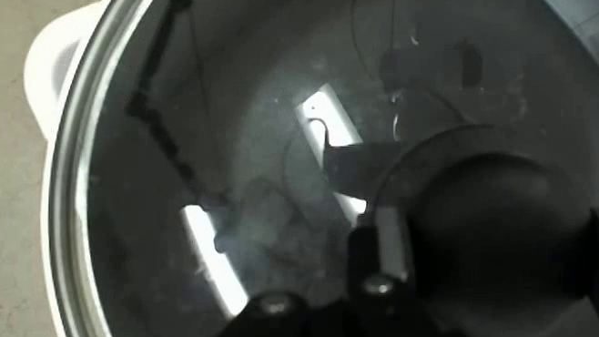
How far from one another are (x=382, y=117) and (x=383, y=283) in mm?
103

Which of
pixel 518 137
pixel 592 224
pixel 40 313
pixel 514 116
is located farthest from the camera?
pixel 40 313

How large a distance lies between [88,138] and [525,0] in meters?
0.15

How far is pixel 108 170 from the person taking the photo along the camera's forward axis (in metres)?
0.23

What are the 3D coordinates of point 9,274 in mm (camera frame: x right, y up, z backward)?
(-462, -171, -1131)

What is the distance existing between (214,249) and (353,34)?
0.284 feet

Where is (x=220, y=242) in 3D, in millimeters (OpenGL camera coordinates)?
(-26, -25, -231)

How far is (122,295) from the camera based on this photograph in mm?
232

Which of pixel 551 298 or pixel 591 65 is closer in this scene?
pixel 551 298

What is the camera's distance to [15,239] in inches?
44.29

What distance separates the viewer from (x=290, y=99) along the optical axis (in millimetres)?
227

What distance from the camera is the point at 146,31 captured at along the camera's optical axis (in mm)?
227

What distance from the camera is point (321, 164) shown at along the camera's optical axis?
8.75 inches

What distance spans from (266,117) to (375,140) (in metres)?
0.04

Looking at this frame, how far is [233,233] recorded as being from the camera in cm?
23.0

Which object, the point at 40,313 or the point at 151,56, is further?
the point at 40,313

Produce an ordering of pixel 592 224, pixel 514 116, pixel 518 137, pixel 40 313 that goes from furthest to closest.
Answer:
pixel 40 313 > pixel 514 116 > pixel 518 137 > pixel 592 224

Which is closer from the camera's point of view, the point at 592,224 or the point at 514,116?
the point at 592,224

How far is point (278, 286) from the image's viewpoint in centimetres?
22.6

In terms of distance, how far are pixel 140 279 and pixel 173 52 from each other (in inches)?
3.04

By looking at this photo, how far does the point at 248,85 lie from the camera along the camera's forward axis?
0.23 meters

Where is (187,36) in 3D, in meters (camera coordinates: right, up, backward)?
(-0.037, 0.044, -0.230)

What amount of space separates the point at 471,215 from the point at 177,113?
11.5 centimetres
